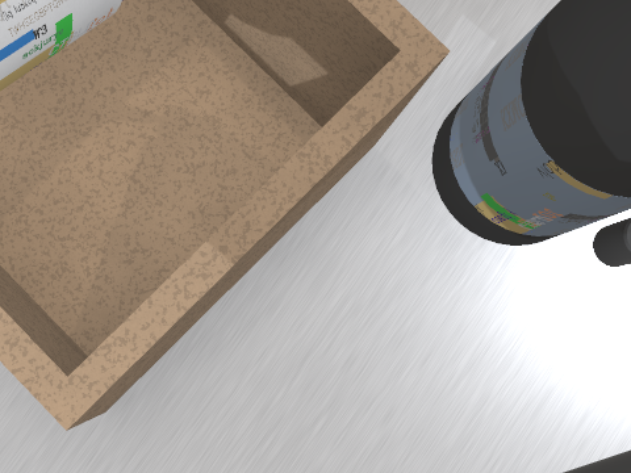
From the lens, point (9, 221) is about 53.9 cm away.
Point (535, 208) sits 47.5 cm from the camera.
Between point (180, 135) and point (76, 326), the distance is 11.5 cm.
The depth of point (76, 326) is 53.6 cm.
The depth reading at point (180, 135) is 55.5 cm.
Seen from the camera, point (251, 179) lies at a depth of 55.7 cm.
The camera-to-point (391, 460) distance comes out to 54.9 cm.
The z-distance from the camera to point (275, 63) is 53.8 cm.
